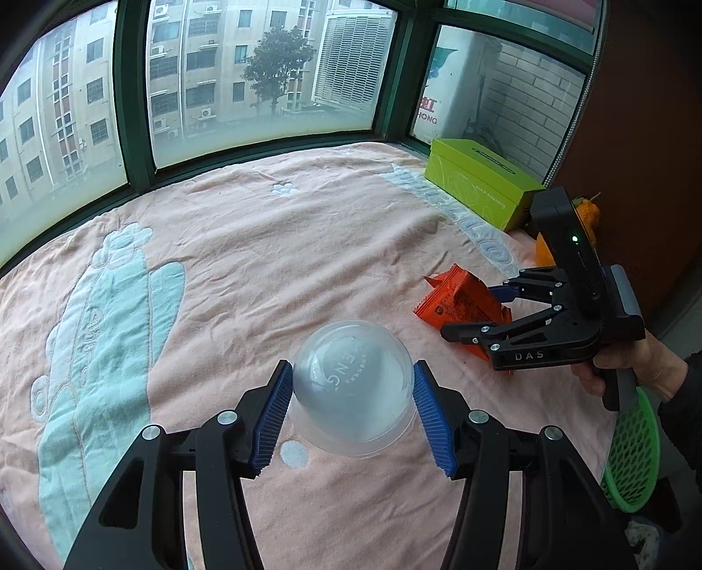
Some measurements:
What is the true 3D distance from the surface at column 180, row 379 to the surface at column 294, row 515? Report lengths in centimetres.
13.3 centimetres
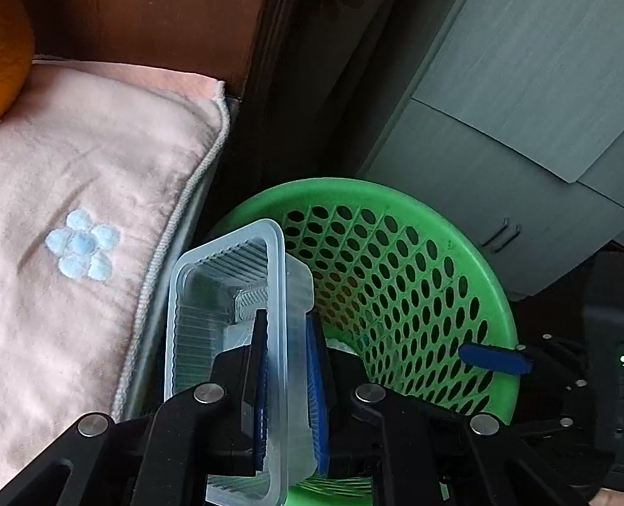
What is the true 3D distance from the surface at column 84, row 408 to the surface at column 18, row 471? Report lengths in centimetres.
5.0 centimetres
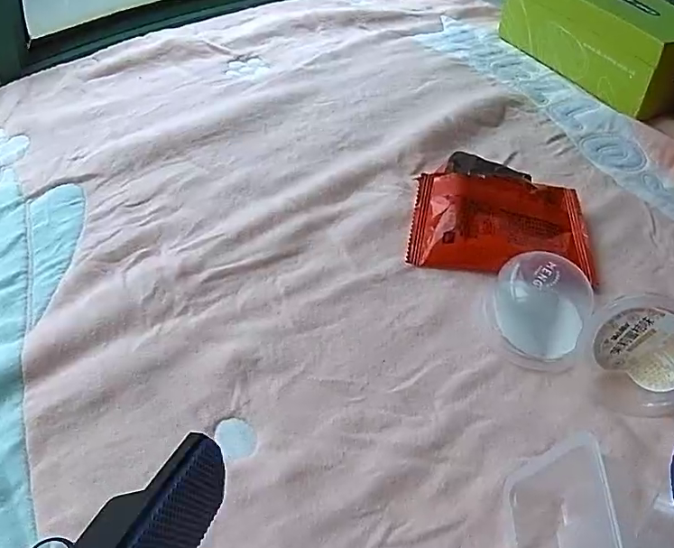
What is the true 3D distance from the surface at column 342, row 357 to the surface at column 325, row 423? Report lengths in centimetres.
3.8 centimetres
